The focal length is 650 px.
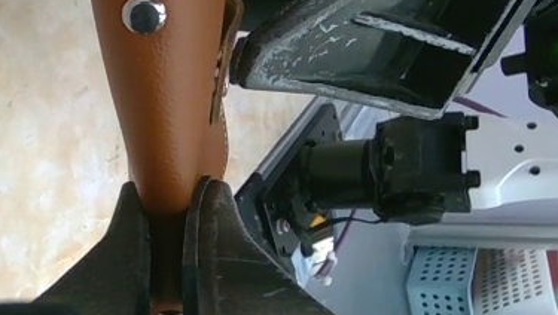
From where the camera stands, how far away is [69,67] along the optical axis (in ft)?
1.09

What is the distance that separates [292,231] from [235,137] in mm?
111

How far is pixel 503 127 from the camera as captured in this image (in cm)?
52.5

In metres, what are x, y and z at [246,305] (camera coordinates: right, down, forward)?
(-0.004, 0.019, 0.083)

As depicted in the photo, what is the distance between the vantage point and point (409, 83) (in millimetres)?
211

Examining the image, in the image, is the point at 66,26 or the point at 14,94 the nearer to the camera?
the point at 14,94

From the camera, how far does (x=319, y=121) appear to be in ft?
2.13

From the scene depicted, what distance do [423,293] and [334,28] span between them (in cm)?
78.9

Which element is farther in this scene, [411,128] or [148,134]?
[411,128]

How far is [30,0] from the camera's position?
12.11 inches

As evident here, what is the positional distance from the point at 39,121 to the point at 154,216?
21.5 cm

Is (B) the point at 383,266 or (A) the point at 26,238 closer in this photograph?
(A) the point at 26,238

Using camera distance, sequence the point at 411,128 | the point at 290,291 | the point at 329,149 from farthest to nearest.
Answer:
the point at 329,149, the point at 411,128, the point at 290,291

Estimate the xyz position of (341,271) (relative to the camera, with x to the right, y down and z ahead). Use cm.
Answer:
(6.2, 11.9, 70.4)

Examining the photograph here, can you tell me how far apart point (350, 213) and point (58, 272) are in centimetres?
43.0

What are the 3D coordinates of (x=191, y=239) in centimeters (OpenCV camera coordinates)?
(-1.5, 1.4, 10.9)

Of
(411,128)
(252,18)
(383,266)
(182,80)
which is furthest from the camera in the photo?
(383,266)

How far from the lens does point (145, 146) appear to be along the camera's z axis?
0.379 feet

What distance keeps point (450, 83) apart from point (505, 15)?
0.083 ft

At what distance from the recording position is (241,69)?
16.2 centimetres

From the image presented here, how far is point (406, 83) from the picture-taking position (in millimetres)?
211

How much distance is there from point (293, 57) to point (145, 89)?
0.07 m

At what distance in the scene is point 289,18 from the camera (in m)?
0.16
